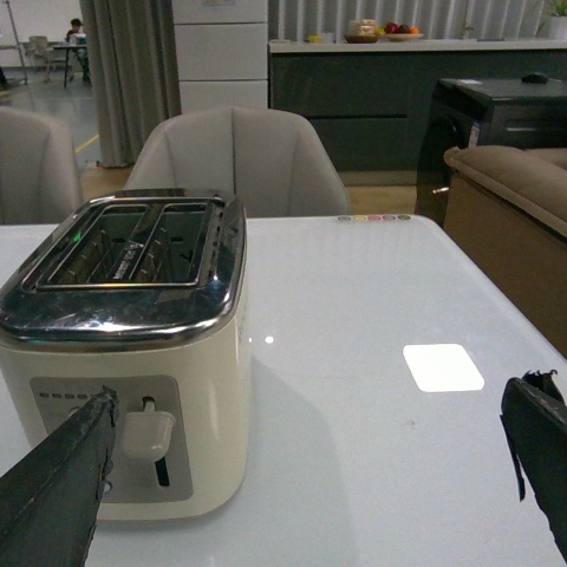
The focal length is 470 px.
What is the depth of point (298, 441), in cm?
42.9
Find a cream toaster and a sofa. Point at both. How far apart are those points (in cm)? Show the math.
Cream toaster: at (126, 356), depth ≈ 25.6 cm
Sofa: at (546, 226), depth ≈ 123.3 cm
Difference across the image ≈ 86.9 cm
Depth difference = 123.3 - 25.6 = 97.7 cm
Total distance = sqrt(difference across the image^2 + depth difference^2) = sqrt(86.9^2 + 97.7^2) = 130.8 cm
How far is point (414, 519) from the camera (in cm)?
36.1
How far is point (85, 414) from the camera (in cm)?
8.8
